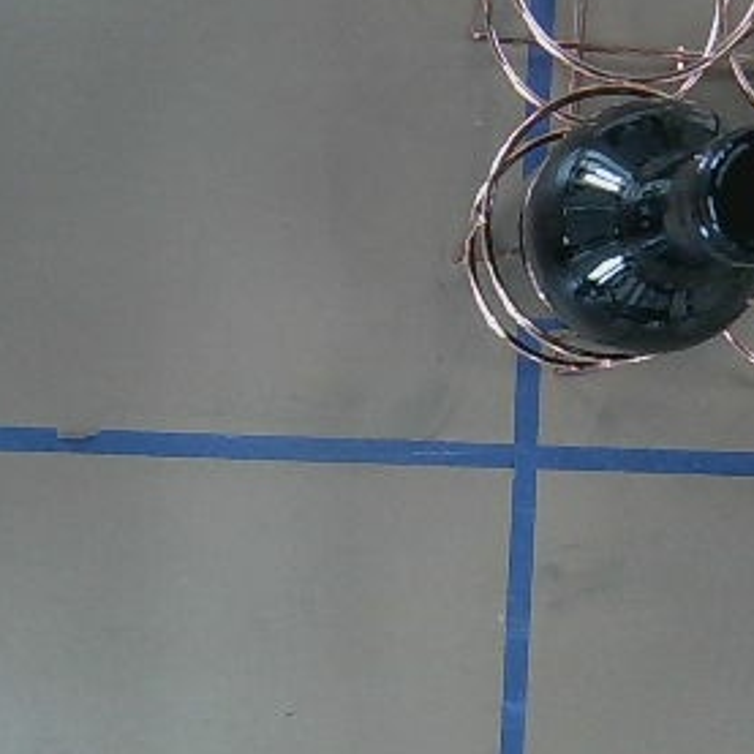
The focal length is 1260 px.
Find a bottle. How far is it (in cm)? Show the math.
Location: (643, 243)
Endpoints: (632, 352), (701, 114)
Apparent span = √((701 − 632)² + (352 − 114)²) = 248 px
Actual span ≈ 6.7 cm
Depth = focal length × actual span / apparent span = 1260 × 6.7 / 248 = 34.0 cm
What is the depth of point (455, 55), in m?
0.504
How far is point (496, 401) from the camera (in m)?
0.512
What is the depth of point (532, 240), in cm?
36.2
